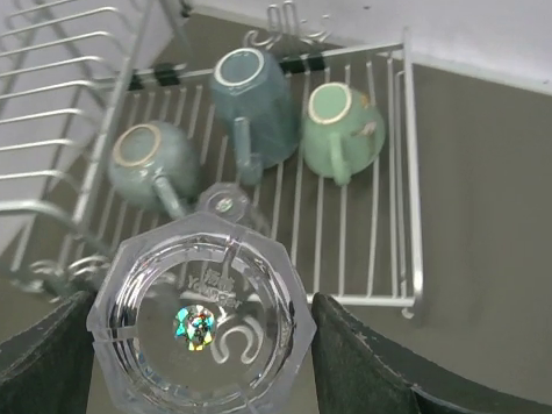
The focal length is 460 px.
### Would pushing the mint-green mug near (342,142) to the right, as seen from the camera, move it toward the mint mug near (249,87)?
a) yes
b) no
b

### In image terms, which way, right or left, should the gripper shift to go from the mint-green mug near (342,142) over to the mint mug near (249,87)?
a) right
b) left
b

